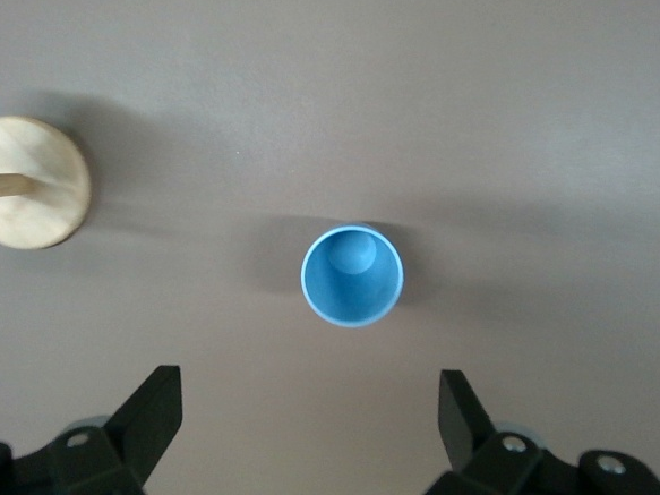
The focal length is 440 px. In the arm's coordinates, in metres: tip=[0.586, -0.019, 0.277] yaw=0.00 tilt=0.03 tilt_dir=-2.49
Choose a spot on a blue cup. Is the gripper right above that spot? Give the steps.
Blue cup: pixel (351, 276)
Where the gripper would land: (336, 259)
Error right in the picture ~ 0.015 m
Error up in the picture ~ -0.016 m
Picture right, in the arm's axes = (cos(yaw), sin(yaw)) = (cos(0.00), sin(0.00)) = (1.000, 0.000)
Picture up, in the arm's axes = (-sin(yaw), cos(yaw)) = (0.000, 1.000)
Move = error right * picture right + error up * picture up = 0.015 * (1.000, 0.000) + (-0.016) * (0.000, 1.000) = (0.015, -0.016) m
Goal = tip + move = (0.586, -0.019) + (0.015, -0.016) = (0.601, -0.035) m
Distance to move = sqrt(0.015**2 + (-0.016)**2) = 0.022 m
Lined up (within 0.02 m)? 0.022 >= 0.02, so no
